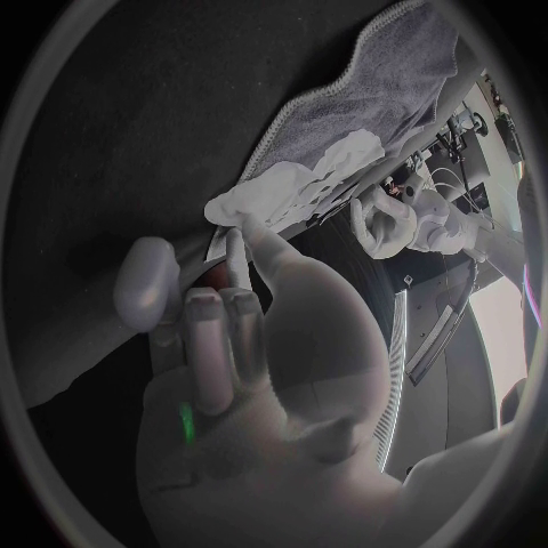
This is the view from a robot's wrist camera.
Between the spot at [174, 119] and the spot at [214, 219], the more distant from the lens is the spot at [214, 219].
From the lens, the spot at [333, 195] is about 29.5 cm away.
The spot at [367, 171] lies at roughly 27.9 cm from the camera.
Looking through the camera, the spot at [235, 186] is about 8.9 cm away.
